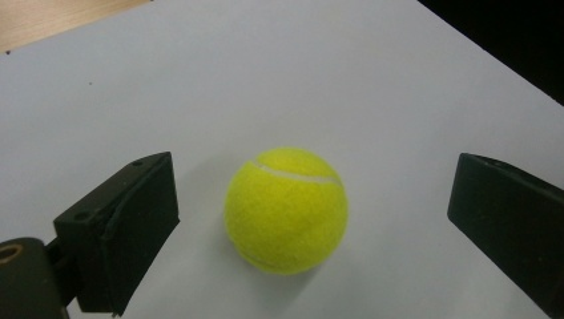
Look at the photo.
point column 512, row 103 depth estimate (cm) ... 31.4
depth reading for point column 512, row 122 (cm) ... 29.8
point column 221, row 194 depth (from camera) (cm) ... 18.8
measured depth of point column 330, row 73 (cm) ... 26.6
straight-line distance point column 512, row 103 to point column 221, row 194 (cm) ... 32.9
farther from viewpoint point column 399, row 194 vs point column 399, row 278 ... point column 399, row 194
